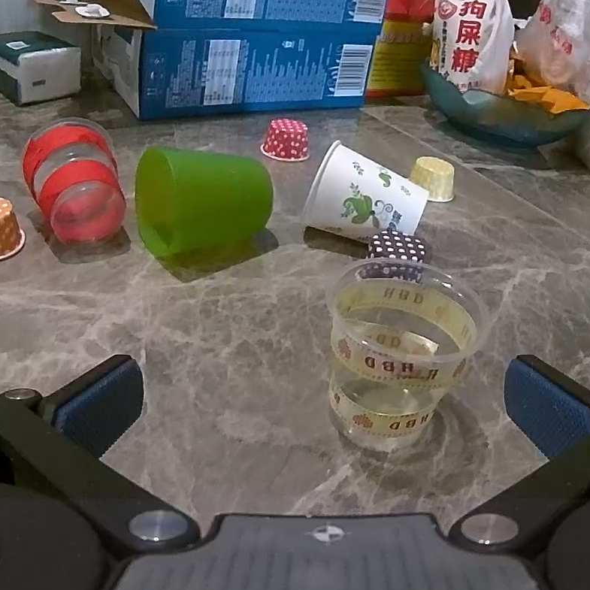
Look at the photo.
Q1. Can you tell whether the white paper cup at (358, 198) is broader than 0.02 metres?
(A) Yes
(B) No
A1. (A) Yes

Q2. How long is the green cup at (195, 198), measured along its longest visible side?
(A) 0.168 metres
(B) 0.097 metres
(C) 0.056 metres
(D) 0.292 metres
A2. (B) 0.097 metres

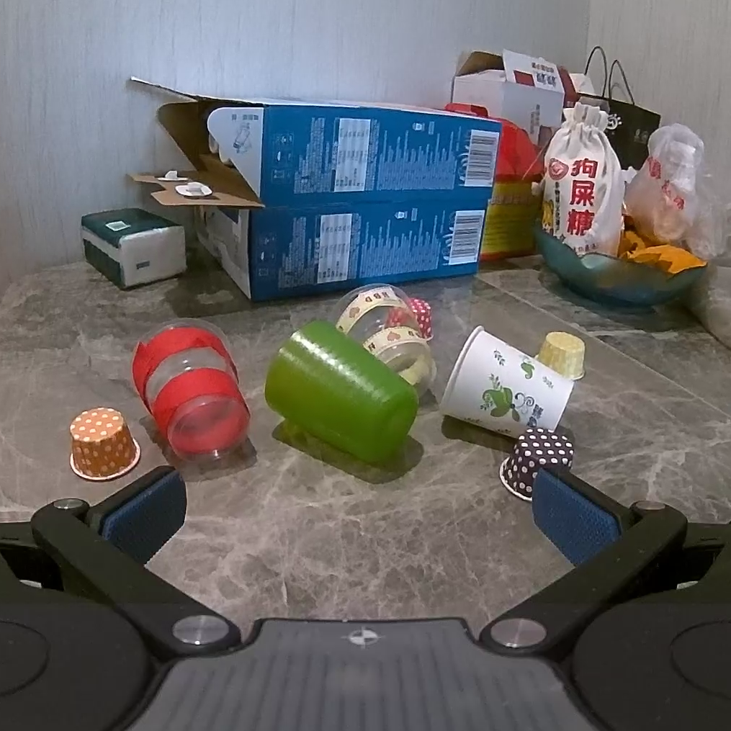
Q3. Can you tell whether the green plastic cup at (328, 384) is broader than 0.03 metres?
(A) Yes
(B) No
A3. (A) Yes

Q4. How long is the green plastic cup at (328, 384), measured along its longest visible side?
(A) 0.059 metres
(B) 0.096 metres
A4. (B) 0.096 metres

